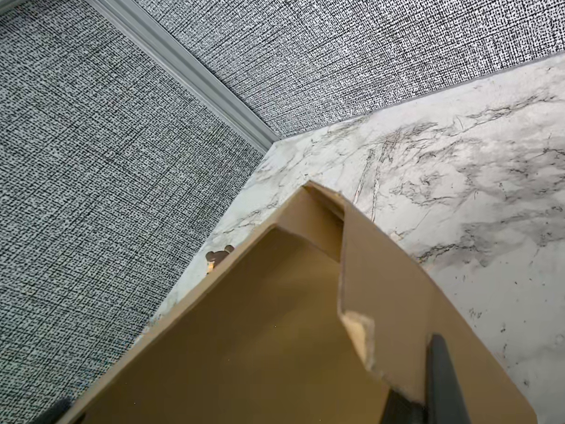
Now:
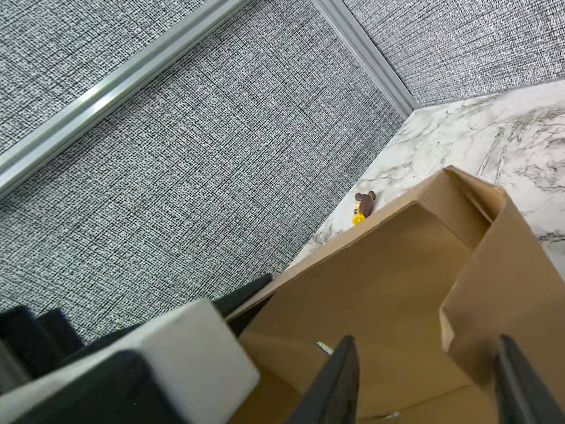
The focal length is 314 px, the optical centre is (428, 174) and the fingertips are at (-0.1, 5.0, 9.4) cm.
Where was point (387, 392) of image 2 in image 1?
out of view
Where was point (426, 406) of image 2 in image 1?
out of view
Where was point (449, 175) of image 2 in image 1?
[308, 191]
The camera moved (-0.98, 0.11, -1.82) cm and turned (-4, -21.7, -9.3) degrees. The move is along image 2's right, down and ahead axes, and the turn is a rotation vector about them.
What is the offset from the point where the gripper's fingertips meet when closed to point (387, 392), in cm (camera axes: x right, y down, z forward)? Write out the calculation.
Match in image 1: out of view, so can't triangulate
Depth: about 23.8 cm
Right of the camera: about -3.0 cm
Down from the camera: about 15.5 cm
Offset = (right, down, depth) - fingertips = (-3.0, 15.5, 23.8) - (-0.1, 5.0, 9.4) = (-2.9, 10.5, 14.4) cm
Between the fingers? no
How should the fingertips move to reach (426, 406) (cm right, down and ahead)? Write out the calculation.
Match in image 1: out of view, so can't triangulate
Depth: about 24.1 cm
Right of the camera: about -0.1 cm
Down from the camera: about 16.7 cm
Offset = (right, down, depth) - fingertips = (-0.1, 16.7, 24.1) - (-0.1, 5.0, 9.4) = (0.0, 11.7, 14.7) cm
Between the fingers? no
